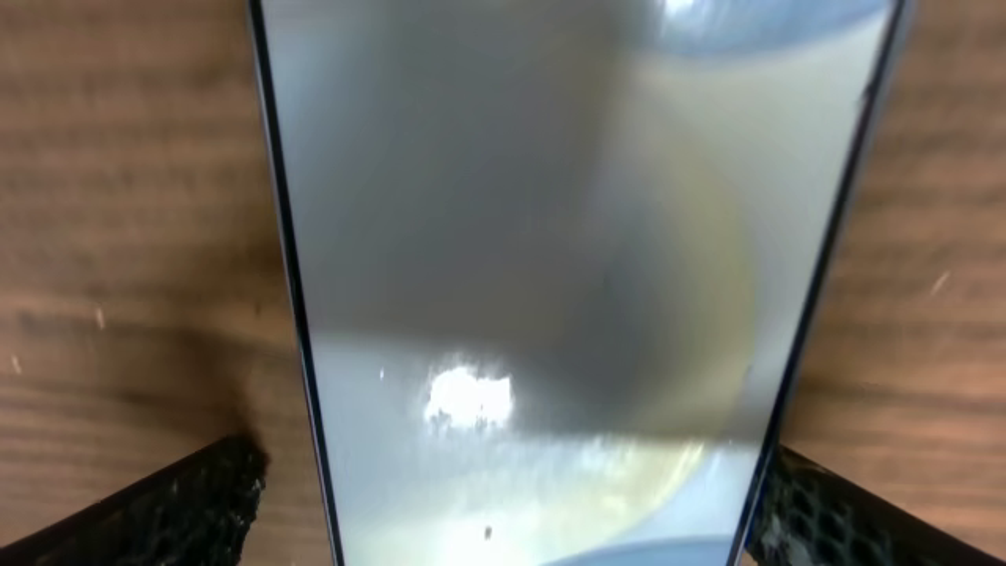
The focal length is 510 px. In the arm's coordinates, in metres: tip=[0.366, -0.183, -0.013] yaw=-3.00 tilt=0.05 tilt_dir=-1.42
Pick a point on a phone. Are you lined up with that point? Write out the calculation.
Phone: at (568, 164)
Going straight down, the gripper lands at: (498, 465)
Offset right in the picture ≈ 0.009 m
Offset up in the picture ≈ 0.056 m
Picture right, in the arm's axes = (cos(yaw), sin(yaw)) = (cos(-3.00), sin(-3.00)) = (-0.990, -0.141)
Picture up, in the arm's axes = (-sin(yaw), cos(yaw)) = (0.141, -0.990)
Move = offset right × picture right + offset up × picture up = 0.009 × (-0.990, -0.141) + 0.056 × (0.141, -0.990) = (-0.001, -0.057) m
Goal = tip + move = (0.366, -0.183) + (-0.001, -0.057) = (0.365, -0.240) m
Length of the move = √((-0.001)² + (-0.057)²) = 0.057 m
Lined up (within 0.02 m)? 0.057 ≥ 0.02, so no
